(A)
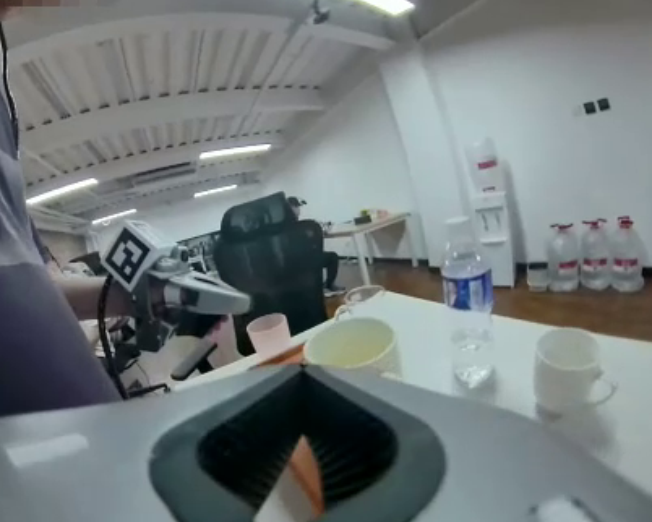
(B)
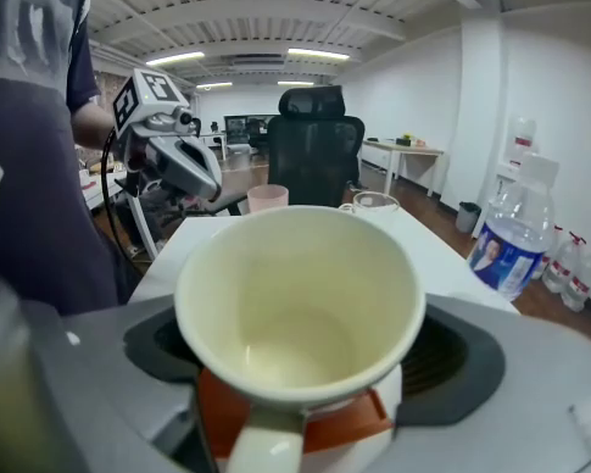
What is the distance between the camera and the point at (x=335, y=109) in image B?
67.9cm
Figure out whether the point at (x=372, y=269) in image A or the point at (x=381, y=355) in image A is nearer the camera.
the point at (x=381, y=355) in image A
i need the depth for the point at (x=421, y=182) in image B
257.6cm
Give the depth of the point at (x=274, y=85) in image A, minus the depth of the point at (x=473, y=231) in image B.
128.5cm
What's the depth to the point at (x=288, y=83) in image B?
421.4cm
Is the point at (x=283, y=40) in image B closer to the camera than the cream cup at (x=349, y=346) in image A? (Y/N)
N
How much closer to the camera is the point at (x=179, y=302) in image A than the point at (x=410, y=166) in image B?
246.2cm
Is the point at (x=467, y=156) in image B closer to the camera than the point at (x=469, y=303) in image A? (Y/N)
N
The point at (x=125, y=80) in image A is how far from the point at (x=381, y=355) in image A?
322.4cm
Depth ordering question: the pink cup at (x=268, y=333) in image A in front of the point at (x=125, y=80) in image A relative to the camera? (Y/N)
Y
